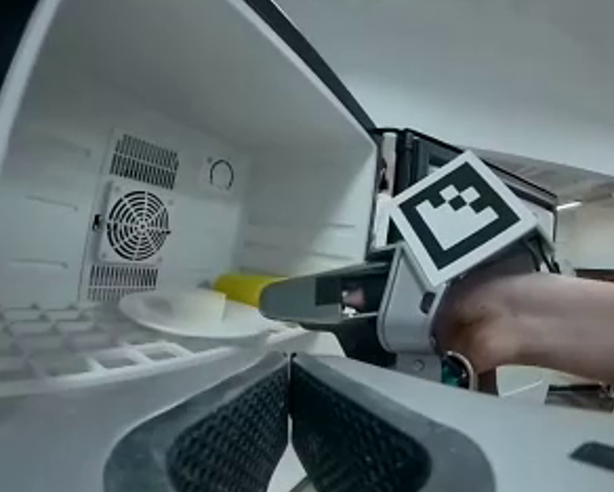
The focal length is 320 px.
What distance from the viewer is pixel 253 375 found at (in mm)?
96

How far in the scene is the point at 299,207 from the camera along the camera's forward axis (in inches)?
17.09

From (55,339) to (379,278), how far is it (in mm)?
228

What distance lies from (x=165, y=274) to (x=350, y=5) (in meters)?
3.258

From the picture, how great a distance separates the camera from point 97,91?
10.08 inches

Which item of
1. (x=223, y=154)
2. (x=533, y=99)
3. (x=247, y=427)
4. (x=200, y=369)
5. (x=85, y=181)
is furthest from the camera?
(x=533, y=99)

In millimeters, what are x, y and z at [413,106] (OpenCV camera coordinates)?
(960, -1209, 2565)

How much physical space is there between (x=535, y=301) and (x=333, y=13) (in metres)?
3.307

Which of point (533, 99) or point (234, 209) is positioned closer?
point (234, 209)

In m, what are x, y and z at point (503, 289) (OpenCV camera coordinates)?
(0.113, 0.027, 0.171)

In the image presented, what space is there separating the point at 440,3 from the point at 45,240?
3552mm

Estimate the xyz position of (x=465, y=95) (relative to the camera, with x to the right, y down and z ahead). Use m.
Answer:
(1.458, -1.305, 2.505)

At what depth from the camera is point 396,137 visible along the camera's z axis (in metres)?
0.383

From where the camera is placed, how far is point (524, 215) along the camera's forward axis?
0.150m

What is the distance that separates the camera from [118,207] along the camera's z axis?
1.012 feet

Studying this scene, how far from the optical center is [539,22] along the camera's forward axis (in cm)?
231.1

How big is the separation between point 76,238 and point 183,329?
15.3 cm

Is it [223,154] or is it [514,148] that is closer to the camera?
[223,154]

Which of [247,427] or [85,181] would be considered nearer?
[247,427]

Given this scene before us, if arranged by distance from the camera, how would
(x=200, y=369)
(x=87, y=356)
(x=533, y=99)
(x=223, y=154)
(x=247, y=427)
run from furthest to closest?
(x=533, y=99)
(x=223, y=154)
(x=200, y=369)
(x=87, y=356)
(x=247, y=427)

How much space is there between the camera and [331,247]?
411 mm

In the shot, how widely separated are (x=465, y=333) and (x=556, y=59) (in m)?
3.688

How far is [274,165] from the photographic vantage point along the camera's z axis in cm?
45.4
